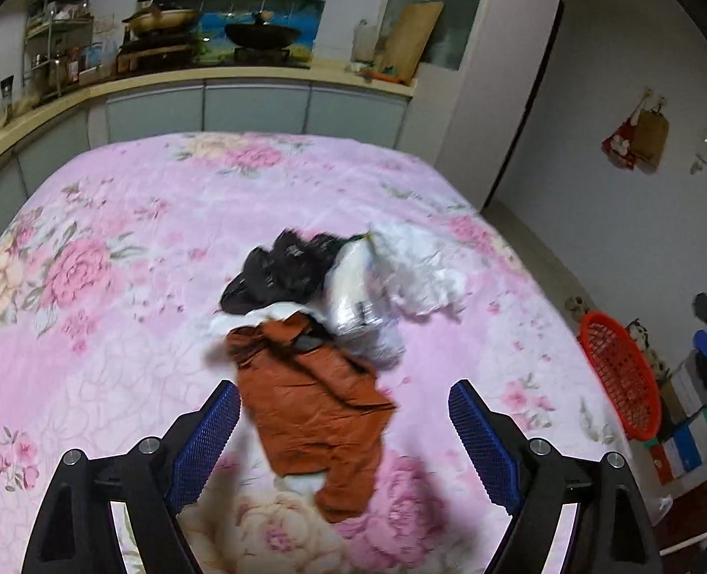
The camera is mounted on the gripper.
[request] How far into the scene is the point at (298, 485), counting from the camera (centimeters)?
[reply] Around 12.3 cm.
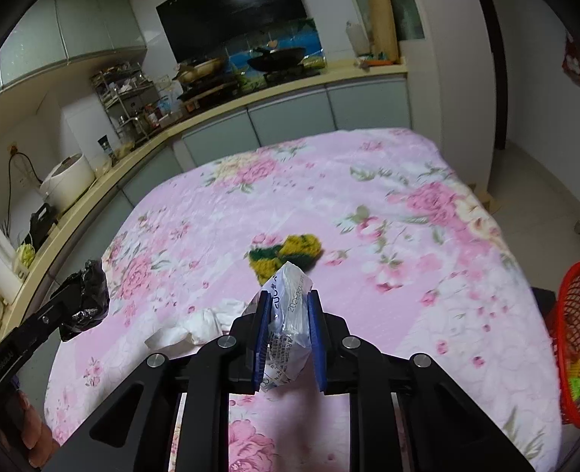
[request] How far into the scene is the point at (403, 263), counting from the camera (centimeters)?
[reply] Around 18.4 cm.
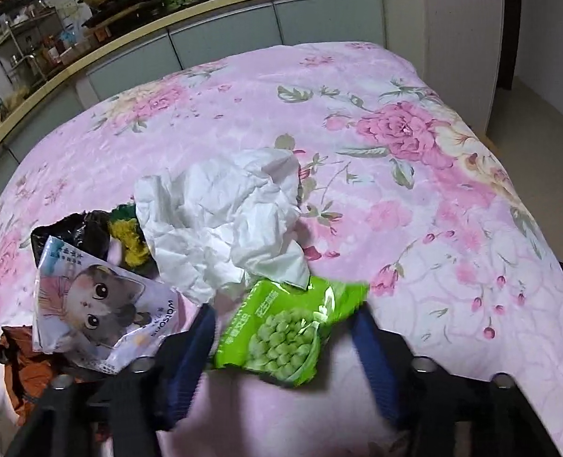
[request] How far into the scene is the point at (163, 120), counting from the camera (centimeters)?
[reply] Around 28.4 cm.
